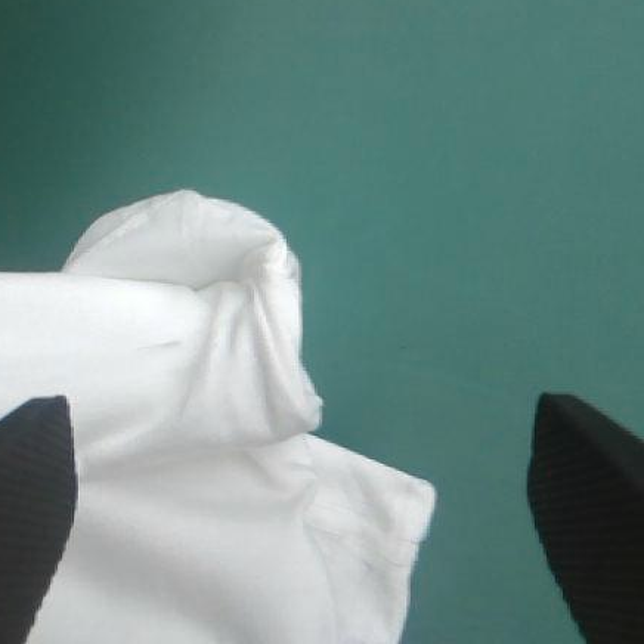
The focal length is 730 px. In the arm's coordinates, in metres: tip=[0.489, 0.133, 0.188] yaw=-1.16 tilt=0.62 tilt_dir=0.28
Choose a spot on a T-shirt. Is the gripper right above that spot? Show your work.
T-shirt: at (189, 336)
Where the gripper would land: (264, 444)
Error right in the image: about -0.022 m
Error up in the image: about 0.030 m
Image right, in the arm's axes = (cos(yaw), sin(yaw)) = (cos(-1.16), sin(-1.16)) = (0.399, -0.917)
Image up, in the arm's axes = (-sin(yaw), cos(yaw)) = (0.917, 0.399)
Move = error right * image right + error up * image up = -0.022 * (0.399, -0.917) + 0.030 * (0.917, 0.399) = (0.019, 0.032) m
Target = tip + move = (0.489, 0.133) + (0.019, 0.032) = (0.508, 0.165) m
Distance to move = sqrt(0.019^2 + 0.032^2) = 0.037 m
Lined up (within 0.02 m)? 0.037 >= 0.02, so no
